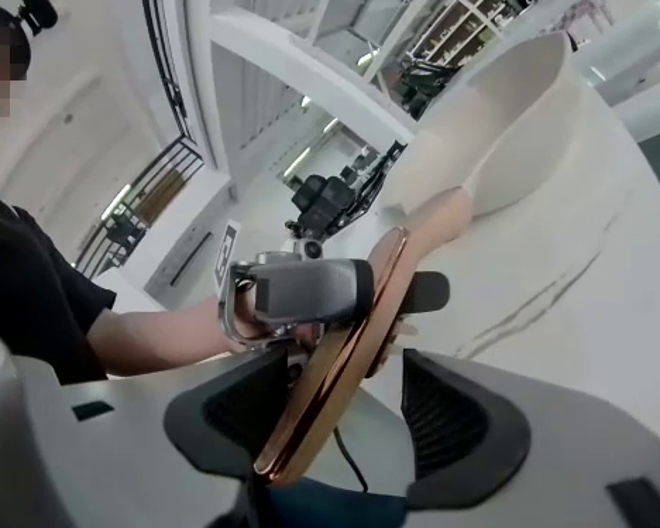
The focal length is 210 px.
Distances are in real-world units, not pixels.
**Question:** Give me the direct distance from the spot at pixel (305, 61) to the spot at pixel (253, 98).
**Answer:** 2.00 m

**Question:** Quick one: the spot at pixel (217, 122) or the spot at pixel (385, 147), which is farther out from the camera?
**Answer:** the spot at pixel (217, 122)

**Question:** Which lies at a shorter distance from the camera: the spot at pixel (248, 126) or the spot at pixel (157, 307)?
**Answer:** the spot at pixel (157, 307)

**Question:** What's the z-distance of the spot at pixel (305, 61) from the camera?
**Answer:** 0.94 m

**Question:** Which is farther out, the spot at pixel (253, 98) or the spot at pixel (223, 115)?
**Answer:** the spot at pixel (253, 98)

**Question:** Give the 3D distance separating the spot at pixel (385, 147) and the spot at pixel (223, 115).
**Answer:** 1.87 m

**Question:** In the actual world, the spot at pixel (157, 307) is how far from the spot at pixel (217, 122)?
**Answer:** 1.89 m

